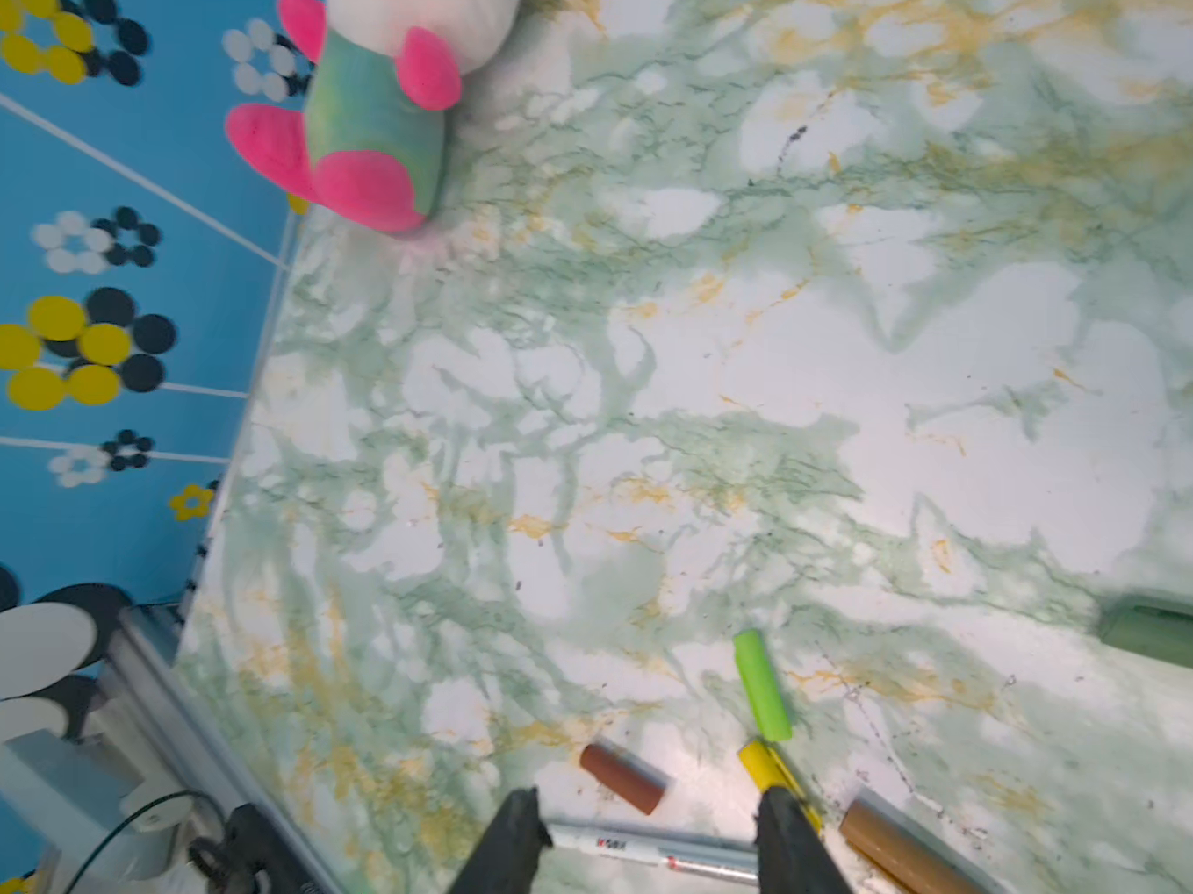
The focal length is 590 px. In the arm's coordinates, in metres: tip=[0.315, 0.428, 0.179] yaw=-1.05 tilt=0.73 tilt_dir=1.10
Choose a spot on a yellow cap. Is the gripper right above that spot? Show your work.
Yellow cap: pixel (750, 753)
Where the gripper would land: (814, 665)
Error right in the picture ≈ -0.026 m
Error up in the picture ≈ -0.033 m
Picture right, in the arm's axes = (cos(yaw), sin(yaw)) = (cos(-1.05), sin(-1.05)) = (0.498, -0.867)
Picture up, in the arm's axes = (-sin(yaw), cos(yaw)) = (0.867, 0.498)
Move = error right · picture right + error up · picture up = -0.026 · (0.498, -0.867) + (-0.033) · (0.867, 0.498) = (-0.042, 0.006) m
Goal = tip + move = (0.315, 0.428) + (-0.042, 0.006) = (0.273, 0.434) m
Length of the move = √((-0.042)² + 0.006²) = 0.042 m
Lined up (within 0.02 m)? 0.042 ≥ 0.02, so no
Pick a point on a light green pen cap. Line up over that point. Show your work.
Light green pen cap: pixel (750, 647)
Where the gripper would land: (814, 665)
Error right in the picture ≈ -0.025 m
Error up in the picture ≈ 0.007 m
Picture right, in the arm's axes = (cos(yaw), sin(yaw)) = (cos(-1.05), sin(-1.05)) = (0.498, -0.867)
Picture up, in the arm's axes = (-sin(yaw), cos(yaw)) = (0.867, 0.498)
Move = error right · picture right + error up · picture up = -0.025 · (0.498, -0.867) + 0.007 · (0.867, 0.498) = (-0.006, 0.025) m
Goal = tip + move = (0.315, 0.428) + (-0.006, 0.025) = (0.309, 0.453) m
Length of the move = √((-0.006)² + 0.025²) = 0.026 m
Lined up before the move (within 0.02 m)? 0.026 ≥ 0.02, so no
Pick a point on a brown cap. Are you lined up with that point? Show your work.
Brown cap: pixel (931, 881)
Where the gripper would land: (814, 665)
Error right in the picture ≈ 0.038 m
Error up in the picture ≈ -0.067 m
Picture right, in the arm's axes = (cos(yaw), sin(yaw)) = (cos(-1.05), sin(-1.05)) = (0.498, -0.867)
Picture up, in the arm's axes = (-sin(yaw), cos(yaw)) = (0.867, 0.498)
Move = error right · picture right + error up · picture up = 0.038 · (0.498, -0.867) + (-0.067) · (0.867, 0.498) = (-0.039, -0.066) m
Goal = tip + move = (0.315, 0.428) + (-0.039, -0.066) = (0.276, 0.362) m
Length of the move = √((-0.039)² + (-0.066)²) = 0.077 m
Lined up (within 0.02 m)? 0.077 ≥ 0.02, so no
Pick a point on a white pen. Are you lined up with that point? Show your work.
White pen: pixel (650, 847)
Where the gripper would land: (814, 665)
Error right in the picture ≈ -0.073 m
Error up in the picture ≈ -0.077 m
Picture right, in the arm's axes = (cos(yaw), sin(yaw)) = (cos(-1.05), sin(-1.05)) = (0.498, -0.867)
Picture up, in the arm's axes = (-sin(yaw), cos(yaw)) = (0.867, 0.498)
Move = error right · picture right + error up · picture up = -0.073 · (0.498, -0.867) + (-0.077) · (0.867, 0.498) = (-0.103, 0.025) m
Goal = tip + move = (0.315, 0.428) + (-0.103, 0.025) = (0.212, 0.453) m
Length of the move = √((-0.103)² + 0.025²) = 0.106 m
Lined up (within 0.02 m)? 0.106 ≥ 0.02, so no
